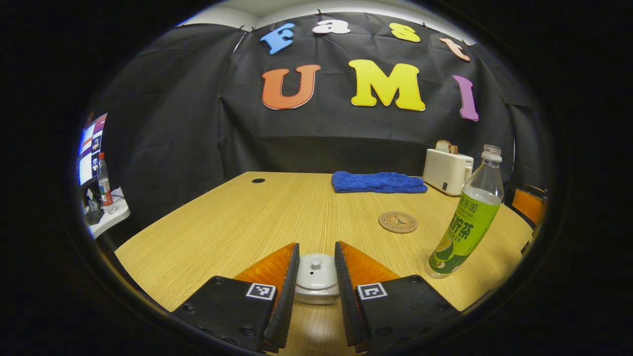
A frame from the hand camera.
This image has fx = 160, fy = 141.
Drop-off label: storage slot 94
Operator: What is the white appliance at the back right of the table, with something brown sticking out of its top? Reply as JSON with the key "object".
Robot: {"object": "toaster"}
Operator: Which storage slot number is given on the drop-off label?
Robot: The drop-off label gives storage slot 94.
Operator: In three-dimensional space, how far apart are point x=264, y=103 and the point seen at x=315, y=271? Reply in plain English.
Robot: Measured in 3D, the distance from point x=264, y=103 to the point seen at x=315, y=271 is 0.809 metres.
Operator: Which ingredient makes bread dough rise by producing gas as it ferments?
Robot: Yeast makes bread dough rise by producing carbon dioxide.
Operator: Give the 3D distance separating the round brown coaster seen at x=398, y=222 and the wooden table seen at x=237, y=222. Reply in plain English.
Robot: Between the round brown coaster seen at x=398, y=222 and the wooden table seen at x=237, y=222, the distance is 0.345 metres.
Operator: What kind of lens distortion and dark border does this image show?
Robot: The image has a curved fisheye look with a black rounded border around the view.
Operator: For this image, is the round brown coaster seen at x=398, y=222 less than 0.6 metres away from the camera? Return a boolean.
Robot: True
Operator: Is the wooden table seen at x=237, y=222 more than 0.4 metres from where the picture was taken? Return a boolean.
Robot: False
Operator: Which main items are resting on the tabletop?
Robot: Blue cloth, round coaster, green-labelled bottle, toaster, white object
